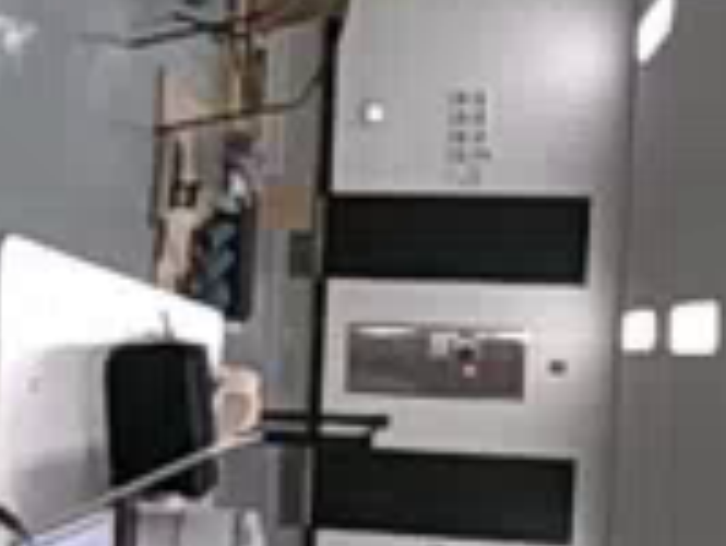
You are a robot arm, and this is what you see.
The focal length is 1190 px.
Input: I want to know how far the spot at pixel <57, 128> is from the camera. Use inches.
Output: 140.6 inches
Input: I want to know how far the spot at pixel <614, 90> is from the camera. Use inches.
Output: 408.5 inches
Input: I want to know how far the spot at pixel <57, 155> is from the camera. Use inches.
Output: 140.9 inches
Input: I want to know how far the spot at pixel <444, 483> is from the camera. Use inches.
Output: 404.3 inches
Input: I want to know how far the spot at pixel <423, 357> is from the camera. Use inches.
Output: 410.1 inches
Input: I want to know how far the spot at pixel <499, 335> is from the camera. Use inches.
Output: 407.8 inches
